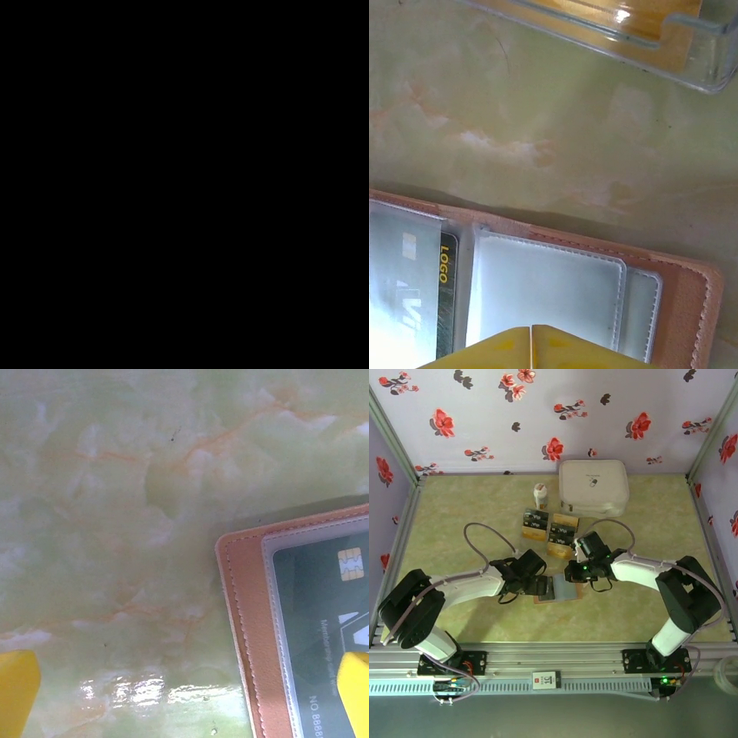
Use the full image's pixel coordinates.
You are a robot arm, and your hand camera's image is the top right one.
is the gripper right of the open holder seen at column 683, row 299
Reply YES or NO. NO.
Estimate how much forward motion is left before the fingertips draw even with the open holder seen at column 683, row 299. About 0.8 centimetres.
